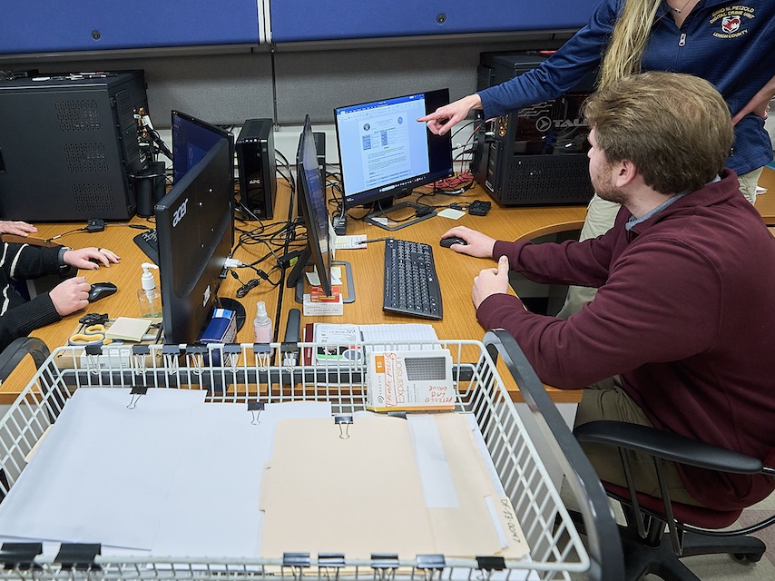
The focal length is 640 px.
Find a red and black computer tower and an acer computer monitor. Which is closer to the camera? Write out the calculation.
Red and black computer tower: pixel (534, 141), depth ≈ 169.6 cm
Acer computer monitor: pixel (195, 243), depth ≈ 105.2 cm
Depths: 105.2 < 169.6
Closer to the camera: acer computer monitor
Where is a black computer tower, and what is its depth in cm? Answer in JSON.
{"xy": [61, 144], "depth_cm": 168.3}
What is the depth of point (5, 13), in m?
1.68
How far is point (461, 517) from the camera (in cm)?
72.9
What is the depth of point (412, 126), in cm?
172.6
